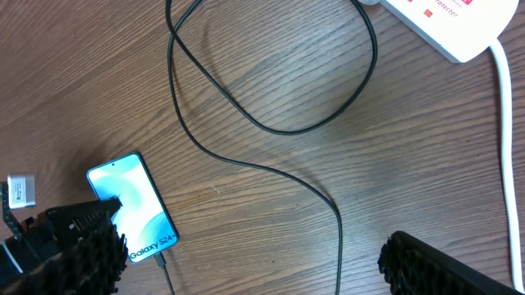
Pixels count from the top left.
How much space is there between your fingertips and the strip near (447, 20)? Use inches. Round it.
11 inches

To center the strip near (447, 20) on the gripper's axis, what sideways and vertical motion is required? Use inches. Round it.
right: 7 inches; up: 3 inches

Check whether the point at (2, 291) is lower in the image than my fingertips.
yes

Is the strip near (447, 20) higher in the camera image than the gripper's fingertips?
yes

